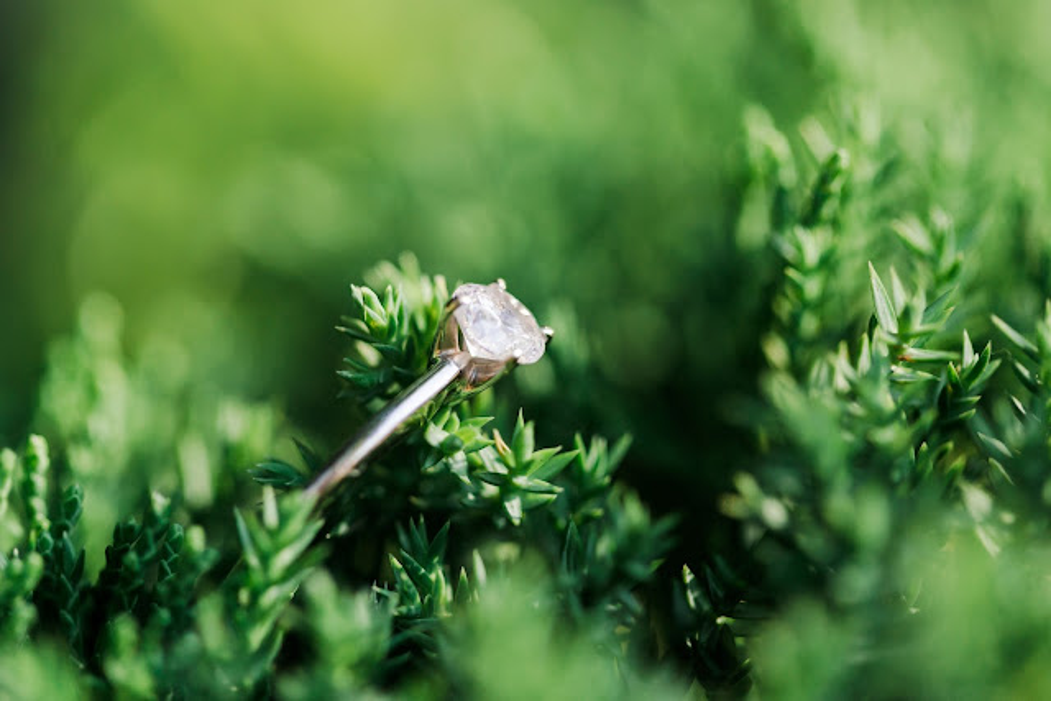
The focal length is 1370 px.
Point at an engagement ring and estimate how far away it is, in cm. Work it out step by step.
Position in the image: (452, 371)
Opposite edges: (307, 496), (524, 306)
Apparent span = sqrt((524 - 307)^2 + (496 - 306)^2) = 288 px
Physical span ≈ 1.7 cm
Depth = focal length * physical span / apparent span = 1370 * 1.7 / 288 = 8.1 cm
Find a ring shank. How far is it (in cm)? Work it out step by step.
Position in the image: (386, 424)
Opposite edges: (306, 496), (457, 358)
Apparent span = sqrt((457 - 306)^2 + (496 - 358)^2) = 205 px
Physical span ≈ 1.2 cm
Depth = focal length * physical span / apparent span = 1370 * 1.2 / 205 = 8.0 cm
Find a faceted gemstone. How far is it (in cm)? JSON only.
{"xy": [498, 324], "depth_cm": 8.3}
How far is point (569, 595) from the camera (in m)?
0.08
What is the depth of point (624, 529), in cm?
8.4
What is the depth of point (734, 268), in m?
0.10
